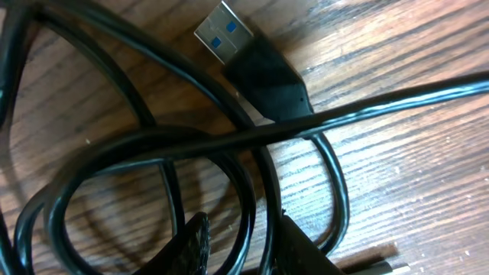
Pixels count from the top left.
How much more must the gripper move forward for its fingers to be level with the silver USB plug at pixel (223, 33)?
Roughly 8 millimeters.
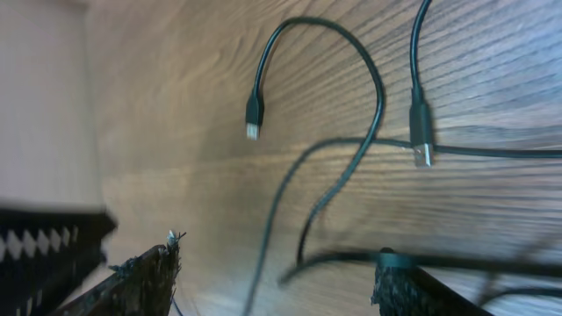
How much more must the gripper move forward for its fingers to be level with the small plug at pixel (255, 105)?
Roughly 198 millimeters.
